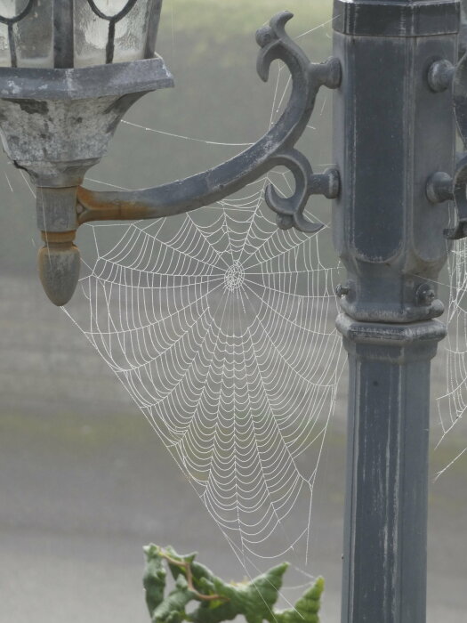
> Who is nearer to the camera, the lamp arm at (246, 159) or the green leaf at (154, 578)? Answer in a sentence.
The closer one is the lamp arm.
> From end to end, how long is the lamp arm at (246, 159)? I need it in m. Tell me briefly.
Around 0.25 m, longest side.
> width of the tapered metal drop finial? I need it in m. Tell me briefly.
0.04 m wide.
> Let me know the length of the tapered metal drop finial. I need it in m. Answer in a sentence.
I'd say 0.06 m.
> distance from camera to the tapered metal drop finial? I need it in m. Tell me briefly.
1.70 m.
